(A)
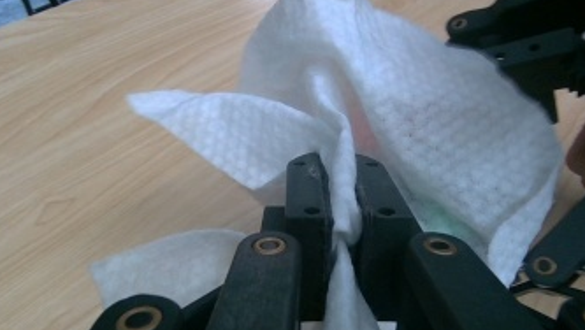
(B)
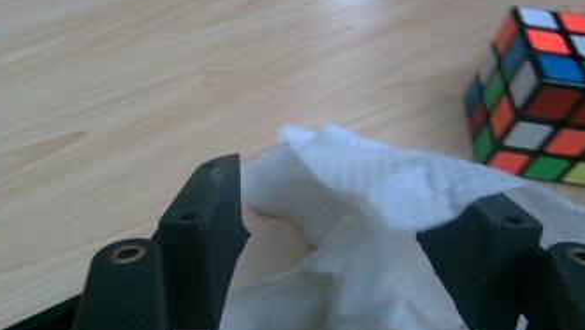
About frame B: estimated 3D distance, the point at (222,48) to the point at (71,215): 12.9 cm
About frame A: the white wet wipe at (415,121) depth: 10.1 cm
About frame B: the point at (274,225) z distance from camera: 16.2 cm
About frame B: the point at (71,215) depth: 16.0 cm
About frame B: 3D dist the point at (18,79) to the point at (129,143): 8.2 cm
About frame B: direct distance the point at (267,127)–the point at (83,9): 16.0 cm
